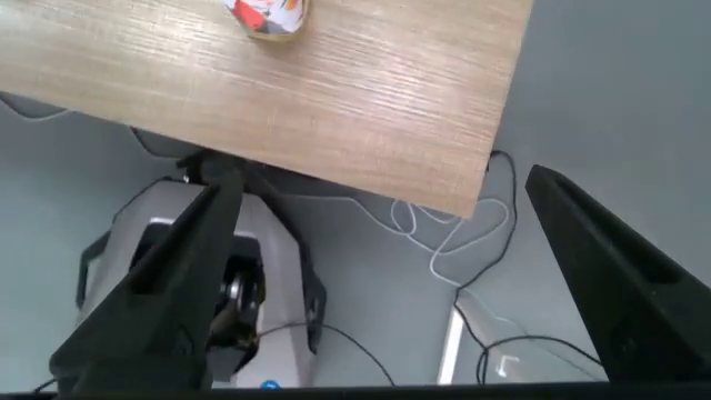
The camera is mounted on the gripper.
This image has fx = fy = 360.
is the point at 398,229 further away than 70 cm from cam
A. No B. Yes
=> B
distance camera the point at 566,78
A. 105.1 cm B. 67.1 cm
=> A
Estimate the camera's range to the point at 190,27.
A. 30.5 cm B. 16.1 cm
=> A
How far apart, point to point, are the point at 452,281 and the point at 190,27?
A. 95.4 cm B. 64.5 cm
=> A
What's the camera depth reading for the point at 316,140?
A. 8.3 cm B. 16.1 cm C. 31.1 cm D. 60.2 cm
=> C
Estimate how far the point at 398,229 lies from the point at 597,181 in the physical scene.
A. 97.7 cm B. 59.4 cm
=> B
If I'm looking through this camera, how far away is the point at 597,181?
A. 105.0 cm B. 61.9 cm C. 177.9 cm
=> A
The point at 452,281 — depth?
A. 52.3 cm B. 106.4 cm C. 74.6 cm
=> B
